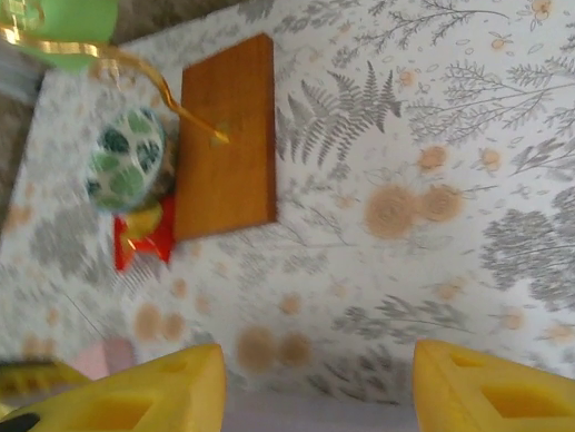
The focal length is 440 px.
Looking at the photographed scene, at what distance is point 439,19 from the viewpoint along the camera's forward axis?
0.371 metres

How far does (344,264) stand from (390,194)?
0.234ft

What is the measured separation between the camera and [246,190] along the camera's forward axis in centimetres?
42.3

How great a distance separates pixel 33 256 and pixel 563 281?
64.7cm

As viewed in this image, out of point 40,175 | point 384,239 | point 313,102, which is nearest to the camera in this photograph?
point 384,239

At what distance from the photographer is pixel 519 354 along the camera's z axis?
0.284 metres

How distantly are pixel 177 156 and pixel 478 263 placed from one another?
13.03 inches

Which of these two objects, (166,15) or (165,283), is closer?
(165,283)

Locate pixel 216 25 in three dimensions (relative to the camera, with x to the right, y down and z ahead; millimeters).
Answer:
(-89, -238, 536)

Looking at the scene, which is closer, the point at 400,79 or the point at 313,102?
the point at 400,79

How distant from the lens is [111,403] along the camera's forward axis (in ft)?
0.244

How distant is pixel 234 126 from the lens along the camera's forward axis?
0.453m

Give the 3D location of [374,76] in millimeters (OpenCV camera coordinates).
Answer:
(81, -130, 395)

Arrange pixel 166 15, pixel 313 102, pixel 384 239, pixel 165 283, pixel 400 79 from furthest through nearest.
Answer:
pixel 166 15
pixel 165 283
pixel 313 102
pixel 400 79
pixel 384 239

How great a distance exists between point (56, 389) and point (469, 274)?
28.0 cm

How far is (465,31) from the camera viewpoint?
1.165 ft

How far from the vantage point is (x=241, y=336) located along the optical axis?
0.410 metres

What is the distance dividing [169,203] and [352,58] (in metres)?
0.244

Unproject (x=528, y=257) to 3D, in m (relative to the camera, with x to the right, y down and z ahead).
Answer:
(0.168, 0.029, 0.293)

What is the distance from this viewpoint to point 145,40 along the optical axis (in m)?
0.612

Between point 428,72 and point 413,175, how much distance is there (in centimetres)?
9.4

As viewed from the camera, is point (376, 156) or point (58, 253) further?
point (58, 253)

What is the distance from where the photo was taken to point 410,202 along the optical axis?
13.75 inches
